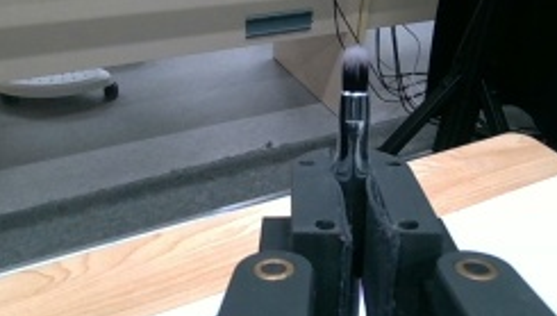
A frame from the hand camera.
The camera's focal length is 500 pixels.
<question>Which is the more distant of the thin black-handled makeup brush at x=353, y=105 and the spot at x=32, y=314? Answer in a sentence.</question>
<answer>In terms of distance to the camera, between the thin black-handled makeup brush at x=353, y=105 and the spot at x=32, y=314 the larger belongs to the spot at x=32, y=314.</answer>
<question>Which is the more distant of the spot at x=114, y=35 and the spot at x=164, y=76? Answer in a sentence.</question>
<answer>In terms of distance to the camera, between the spot at x=114, y=35 and the spot at x=164, y=76 the larger belongs to the spot at x=164, y=76.</answer>
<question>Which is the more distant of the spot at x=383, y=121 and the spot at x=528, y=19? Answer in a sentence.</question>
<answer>In terms of distance to the camera, between the spot at x=383, y=121 and the spot at x=528, y=19 the larger belongs to the spot at x=383, y=121.</answer>
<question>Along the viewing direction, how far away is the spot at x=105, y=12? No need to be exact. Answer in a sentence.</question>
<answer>The z-distance from the camera to the spot at x=105, y=12 is 1.2 metres.</answer>
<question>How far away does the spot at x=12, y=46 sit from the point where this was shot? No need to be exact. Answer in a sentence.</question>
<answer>The spot at x=12, y=46 sits 1.2 metres from the camera.</answer>
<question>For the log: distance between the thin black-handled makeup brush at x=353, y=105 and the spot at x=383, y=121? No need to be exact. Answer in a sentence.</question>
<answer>A straight line from the thin black-handled makeup brush at x=353, y=105 to the spot at x=383, y=121 would be 1.7 metres long.</answer>
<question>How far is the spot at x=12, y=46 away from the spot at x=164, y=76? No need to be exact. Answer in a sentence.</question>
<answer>The distance from the spot at x=12, y=46 to the spot at x=164, y=76 is 0.8 metres.</answer>
